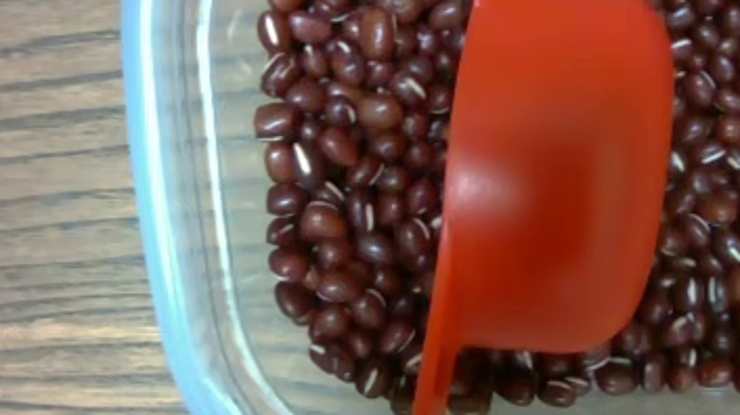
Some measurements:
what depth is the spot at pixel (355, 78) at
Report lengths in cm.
13.4 centimetres

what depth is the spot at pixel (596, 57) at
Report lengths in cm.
9.1 centimetres

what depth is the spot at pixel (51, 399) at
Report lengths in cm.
18.5 centimetres

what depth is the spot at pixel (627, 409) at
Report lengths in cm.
16.6 centimetres

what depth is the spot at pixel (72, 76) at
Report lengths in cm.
17.5 centimetres

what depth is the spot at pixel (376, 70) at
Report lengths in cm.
13.4 centimetres

